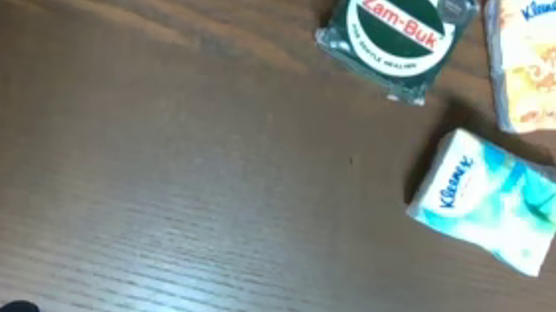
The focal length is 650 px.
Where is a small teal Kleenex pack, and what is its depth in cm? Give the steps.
Pixel: (489, 200)
Endpoints: (473, 241), (514, 156)
Apparent span = √((514 - 473)² + (241 - 156)²) = 94 px
Actual span ≈ 4.8 cm
Depth = focal length · actual span / apparent span = 650 · 4.8 / 94 = 33.2 cm
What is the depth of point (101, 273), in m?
0.329
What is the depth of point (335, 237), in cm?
34.5
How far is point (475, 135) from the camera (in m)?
0.355
